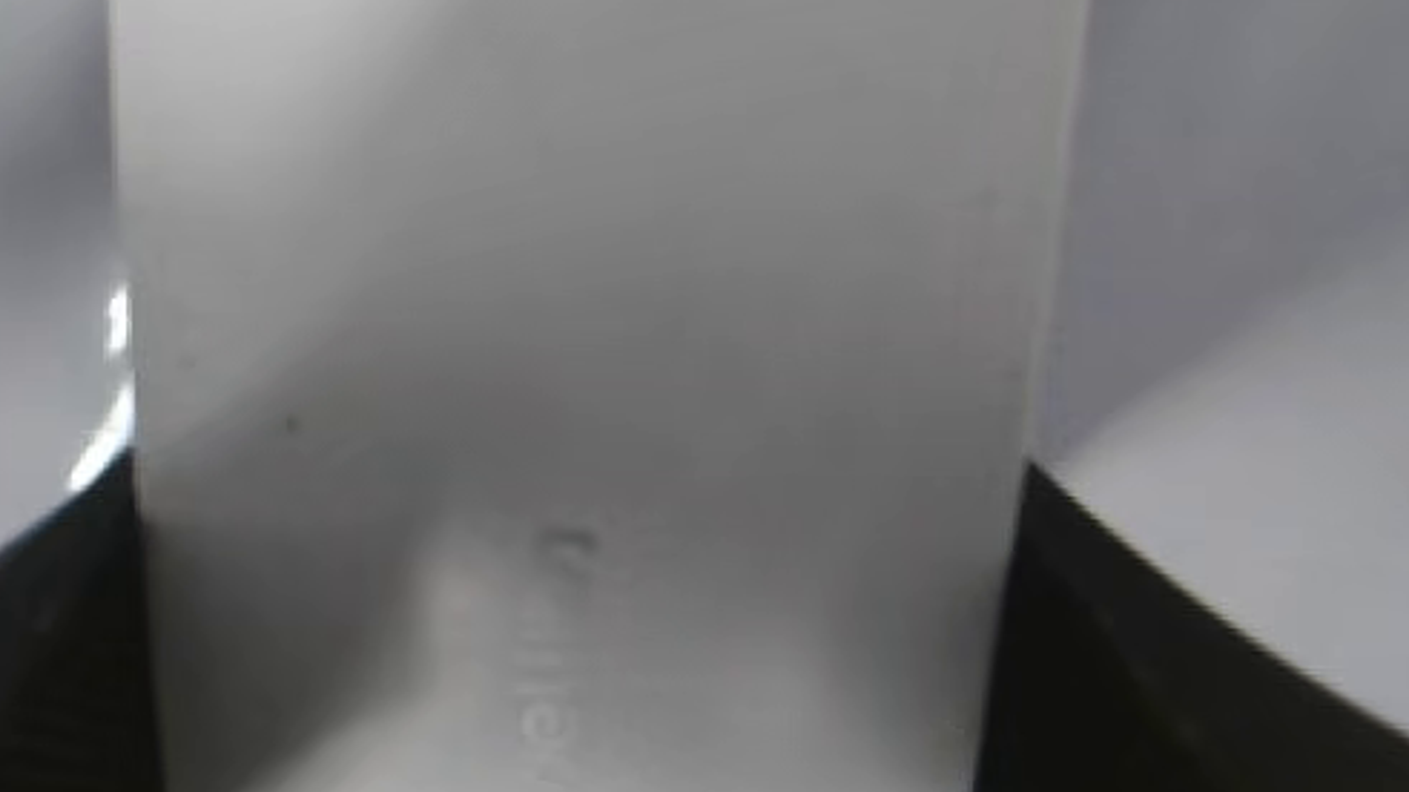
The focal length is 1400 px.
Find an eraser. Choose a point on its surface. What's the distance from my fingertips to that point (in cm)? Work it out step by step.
Where the fingertips would meet: pixel (555, 518), depth ≈ 12.1 cm
Eraser: pixel (606, 222), depth ≈ 9.1 cm
Forward = object depth − fingertip depth = 9.1 − 12.1 = -3.0 cm
Right of the fingertips ≈ 0.4 cm
Down from the fingertips ≈ -2.5 cm
Straight-line distance = √(forward² + right² + down²) = √((-3.0)² + 0.4² + (-2.5)²) = 3.9 cm
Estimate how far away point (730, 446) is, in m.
0.094
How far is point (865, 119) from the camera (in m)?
0.088
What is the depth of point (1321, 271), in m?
0.130
